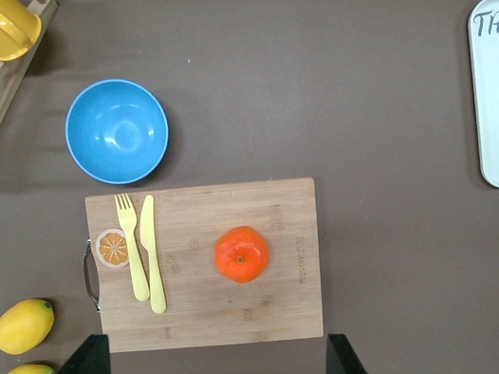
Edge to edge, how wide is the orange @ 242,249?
70 millimeters

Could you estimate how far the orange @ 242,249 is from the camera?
476 millimeters

